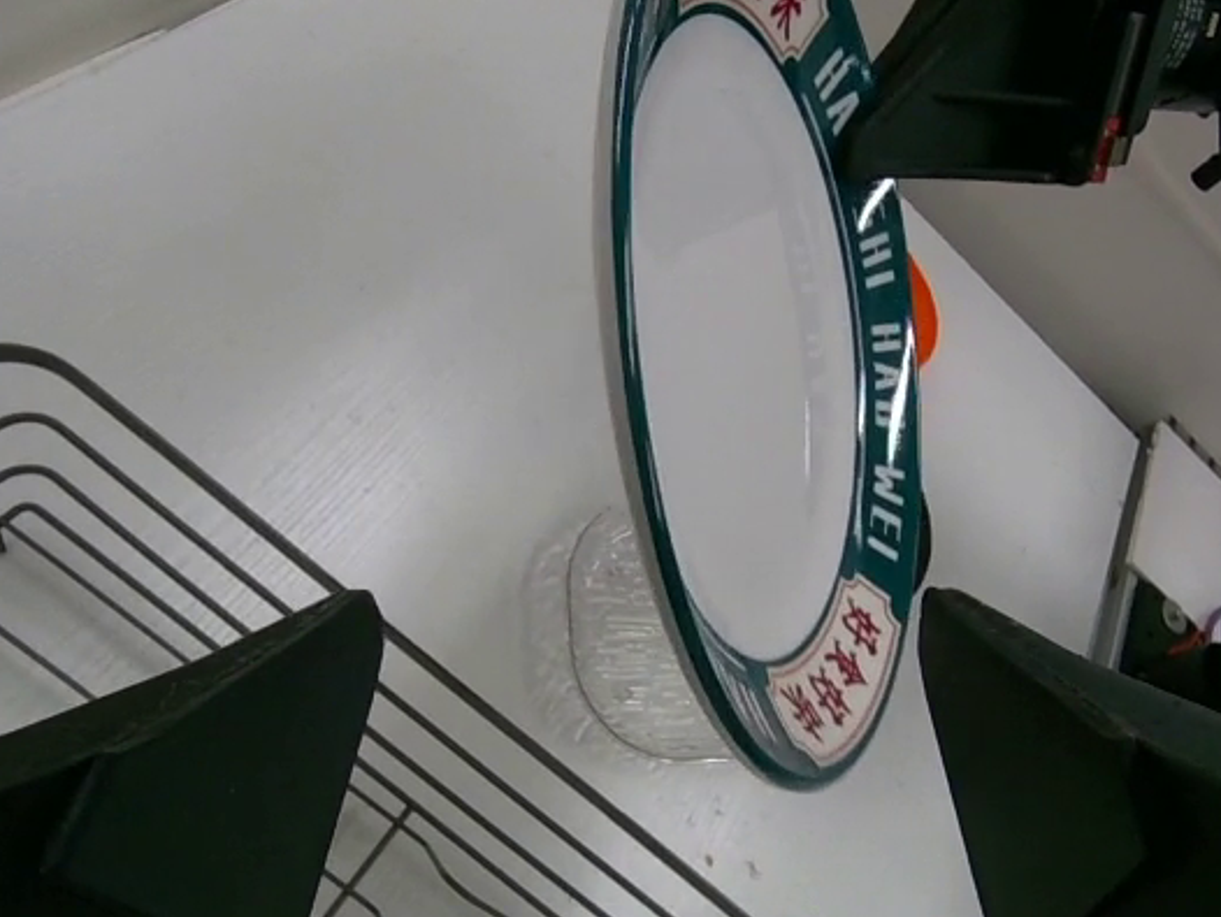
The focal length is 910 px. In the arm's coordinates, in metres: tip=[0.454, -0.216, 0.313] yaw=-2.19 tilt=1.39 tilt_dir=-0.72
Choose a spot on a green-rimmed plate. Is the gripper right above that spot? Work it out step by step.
Green-rimmed plate: at (760, 351)
Where the gripper would land: (642, 608)
Gap right in the image ≈ 0.049 m
Gap up in the image ≈ 0.091 m
Image right, in the arm's axes = (cos(yaw), sin(yaw)) = (cos(-2.19), sin(-2.19)) = (-0.580, -0.814)
Image up, in the arm's axes = (-sin(yaw), cos(yaw)) = (0.814, -0.580)
Move = gap right · image right + gap up · image up = 0.049 · (-0.580, -0.814) + 0.091 · (0.814, -0.580) = (0.046, -0.093) m
Target = tip + move = (0.454, -0.216) + (0.046, -0.093) = (0.500, -0.309) m
Distance to move = √(0.046² + (-0.093)²) = 0.104 m
Lined up (within 0.02 m)? 0.104 ≥ 0.02, so no
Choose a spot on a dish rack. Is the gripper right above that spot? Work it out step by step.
Dish rack: at (497, 913)
Where the gripper would land: (642, 608)
Gap right in the image ≈ 0.078 m (as if seen from straight overhead; perspective puts the point's pixel left of the landing spot)
Gap up in the image ≈ -0.029 m
Image right, in the arm's axes = (cos(yaw), sin(yaw)) = (cos(-2.19), sin(-2.19)) = (-0.580, -0.814)
Image up, in the arm's axes = (-sin(yaw), cos(yaw)) = (0.814, -0.580)
Move = gap right · image right + gap up · image up = 0.078 · (-0.580, -0.814) + (-0.029) · (0.814, -0.580) = (-0.069, -0.047) m
Target = tip + move = (0.454, -0.216) + (-0.069, -0.047) = (0.385, -0.263) m
Distance to move = √((-0.069)² + (-0.047)²) = 0.083 m
Lined up (within 0.02 m)? 0.083 ≥ 0.02, so no
